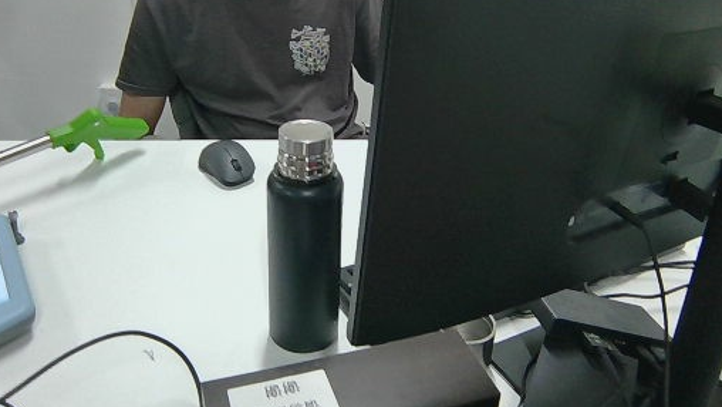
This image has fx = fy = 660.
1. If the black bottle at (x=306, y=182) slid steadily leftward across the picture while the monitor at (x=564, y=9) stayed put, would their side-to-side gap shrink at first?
no
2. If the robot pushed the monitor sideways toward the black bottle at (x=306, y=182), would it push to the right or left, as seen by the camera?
left
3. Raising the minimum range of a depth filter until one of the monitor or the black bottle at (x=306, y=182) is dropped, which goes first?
the monitor
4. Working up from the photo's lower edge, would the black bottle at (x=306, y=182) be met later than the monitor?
no
